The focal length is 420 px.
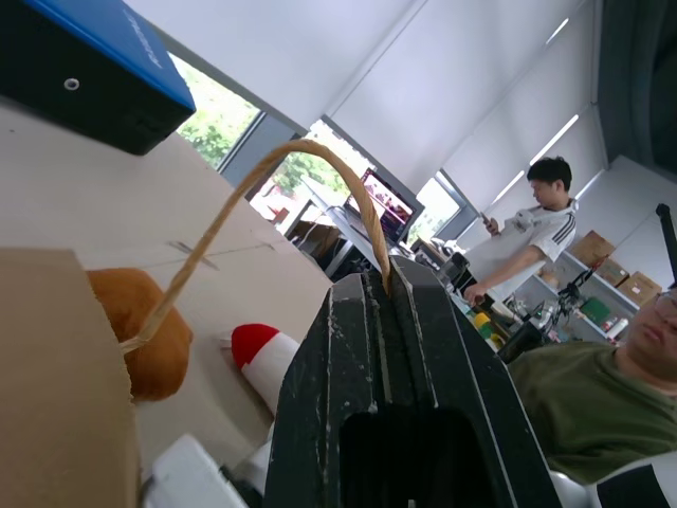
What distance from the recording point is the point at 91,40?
1.219 feet

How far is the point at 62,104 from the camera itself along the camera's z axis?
1.329ft

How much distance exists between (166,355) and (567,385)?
907 mm

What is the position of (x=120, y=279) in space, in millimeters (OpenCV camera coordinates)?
(-128, 15, 241)

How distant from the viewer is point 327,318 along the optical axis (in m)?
0.070

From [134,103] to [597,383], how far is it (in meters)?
0.978

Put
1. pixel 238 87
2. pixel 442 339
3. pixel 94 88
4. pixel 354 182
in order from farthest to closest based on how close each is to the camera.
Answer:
1. pixel 238 87
2. pixel 94 88
3. pixel 354 182
4. pixel 442 339

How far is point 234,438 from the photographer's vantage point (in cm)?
27.4

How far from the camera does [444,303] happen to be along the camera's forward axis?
7.1 cm

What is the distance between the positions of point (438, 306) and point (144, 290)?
8.62 inches

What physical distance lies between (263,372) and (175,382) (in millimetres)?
87

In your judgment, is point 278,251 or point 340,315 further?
point 278,251

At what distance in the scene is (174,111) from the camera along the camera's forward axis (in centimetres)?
48.9

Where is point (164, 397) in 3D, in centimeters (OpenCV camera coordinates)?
(-9.9, 8.1, 23.5)

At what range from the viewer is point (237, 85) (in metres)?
1.157

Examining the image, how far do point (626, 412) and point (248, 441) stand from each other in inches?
34.28

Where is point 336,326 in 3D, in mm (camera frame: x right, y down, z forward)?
(-1, 12, 68)

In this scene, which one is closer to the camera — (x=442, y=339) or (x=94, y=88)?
(x=442, y=339)

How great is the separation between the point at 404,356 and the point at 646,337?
997 millimetres

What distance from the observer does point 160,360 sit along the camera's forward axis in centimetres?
22.9

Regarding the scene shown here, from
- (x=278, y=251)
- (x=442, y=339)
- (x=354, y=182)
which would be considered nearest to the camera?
(x=442, y=339)

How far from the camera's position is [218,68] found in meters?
1.067
